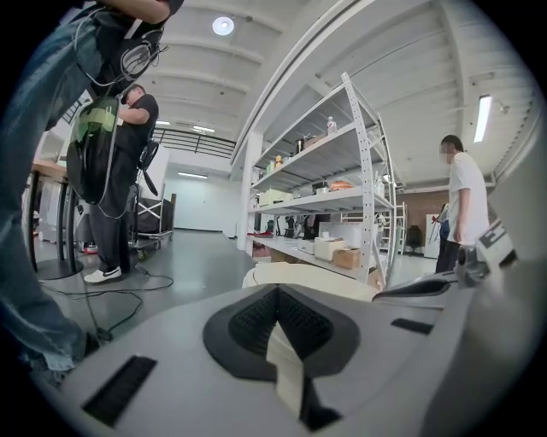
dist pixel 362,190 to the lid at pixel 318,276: 51.4 cm
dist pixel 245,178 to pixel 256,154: 53.0 cm
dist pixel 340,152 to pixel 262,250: 203.3 cm
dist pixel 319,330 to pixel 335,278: 24.4 cm
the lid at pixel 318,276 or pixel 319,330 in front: pixel 319,330
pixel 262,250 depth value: 241.0 cm
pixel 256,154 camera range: 225.4 cm
